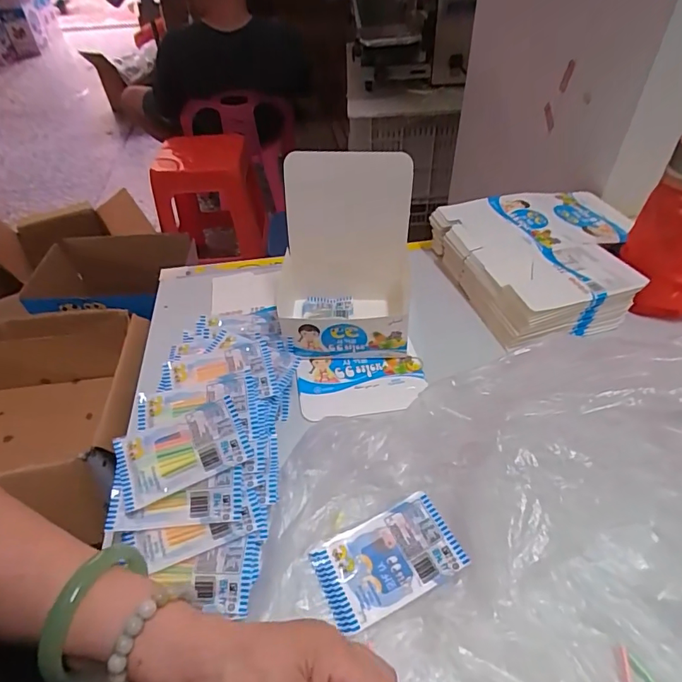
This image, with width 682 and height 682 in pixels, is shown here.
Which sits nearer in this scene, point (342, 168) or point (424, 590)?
point (424, 590)

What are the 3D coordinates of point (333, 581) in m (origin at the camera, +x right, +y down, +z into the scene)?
(-0.006, 0.192, 0.367)

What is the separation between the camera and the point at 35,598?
0.265 metres

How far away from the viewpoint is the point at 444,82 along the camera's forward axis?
1.345 meters

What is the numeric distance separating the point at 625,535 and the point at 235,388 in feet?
1.163

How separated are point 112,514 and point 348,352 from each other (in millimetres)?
281

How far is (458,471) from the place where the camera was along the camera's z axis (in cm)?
39.7

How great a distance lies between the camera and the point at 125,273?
1.135 meters

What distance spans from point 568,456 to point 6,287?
1.572 meters

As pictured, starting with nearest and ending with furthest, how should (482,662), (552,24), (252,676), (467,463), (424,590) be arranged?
(252,676) → (482,662) → (424,590) → (467,463) → (552,24)

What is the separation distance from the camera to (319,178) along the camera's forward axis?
508 mm

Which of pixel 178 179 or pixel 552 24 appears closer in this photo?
pixel 552 24

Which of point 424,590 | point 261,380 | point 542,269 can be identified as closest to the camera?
point 424,590

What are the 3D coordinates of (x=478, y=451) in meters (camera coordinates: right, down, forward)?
(0.115, 0.093, 0.387)

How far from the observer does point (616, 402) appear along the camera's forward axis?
367 mm

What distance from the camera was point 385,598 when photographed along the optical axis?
0.355m

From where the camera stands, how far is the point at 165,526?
0.360 metres

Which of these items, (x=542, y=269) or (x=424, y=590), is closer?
(x=424, y=590)

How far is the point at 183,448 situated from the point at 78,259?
37.62 inches

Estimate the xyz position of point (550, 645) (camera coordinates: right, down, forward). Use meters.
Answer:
(0.150, 0.218, 0.329)

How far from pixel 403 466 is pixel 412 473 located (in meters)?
0.010

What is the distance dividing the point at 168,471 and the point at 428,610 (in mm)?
228

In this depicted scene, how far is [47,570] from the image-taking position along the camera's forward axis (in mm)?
271
